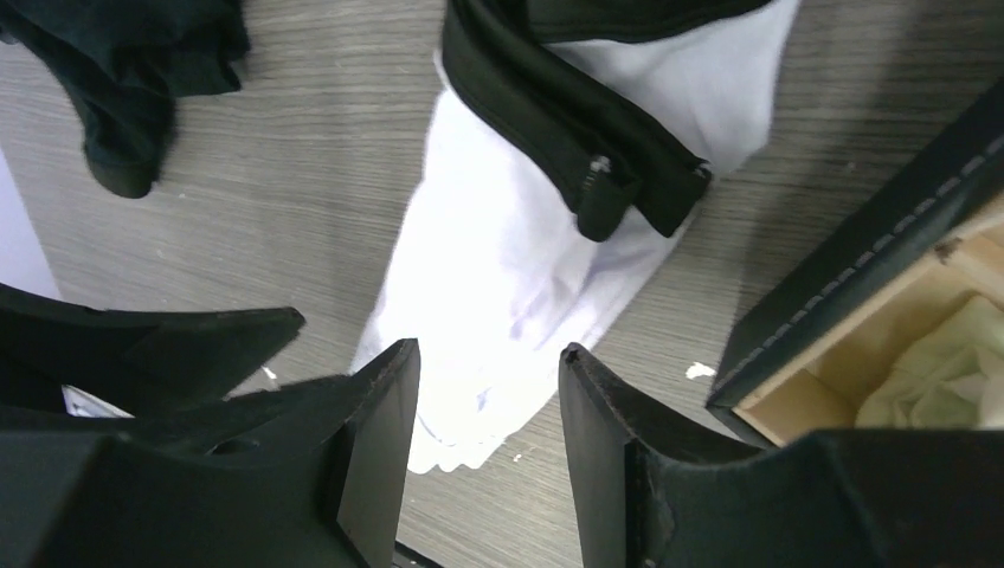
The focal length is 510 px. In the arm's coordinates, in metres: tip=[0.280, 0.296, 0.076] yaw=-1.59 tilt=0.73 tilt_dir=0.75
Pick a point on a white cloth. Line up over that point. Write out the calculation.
White cloth: at (507, 289)
Where the gripper would land: (543, 307)
Error right in the picture ≈ -0.014 m
Error up in the picture ≈ 0.005 m
Picture right, in the arm's axes = (cos(yaw), sin(yaw)) = (cos(-1.59), sin(-1.59)) = (-0.019, -1.000)
Picture up, in the arm's axes = (-sin(yaw), cos(yaw)) = (1.000, -0.019)
Move = error right × picture right + error up × picture up = -0.014 × (-0.019, -1.000) + 0.005 × (1.000, -0.019) = (0.005, 0.014) m
New position = tip + move = (0.280, 0.296) + (0.005, 0.014) = (0.285, 0.310) m
Distance to move = √(0.005² + 0.014²) = 0.015 m
Lined up already (within 0.02 m)? 0.015 < 0.02, so yes
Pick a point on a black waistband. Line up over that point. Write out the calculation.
Black waistband: at (615, 162)
Where the gripper would land: (543, 307)
Error right in the picture ≈ 0.027 m
Error up in the picture ≈ 0.054 m
Picture right, in the arm's axes = (cos(yaw), sin(yaw)) = (cos(-1.59), sin(-1.59)) = (-0.019, -1.000)
Picture up, in the arm's axes = (-sin(yaw), cos(yaw)) = (1.000, -0.019)
Move = error right × picture right + error up × picture up = 0.027 × (-0.019, -1.000) + 0.054 × (1.000, -0.019) = (0.053, -0.028) m
New position = tip + move = (0.280, 0.296) + (0.053, -0.028) = (0.333, 0.268) m
Distance to move = √(0.053² + (-0.028)²) = 0.060 m
Lined up already (within 0.02 m)? 0.060 ≥ 0.02, so no
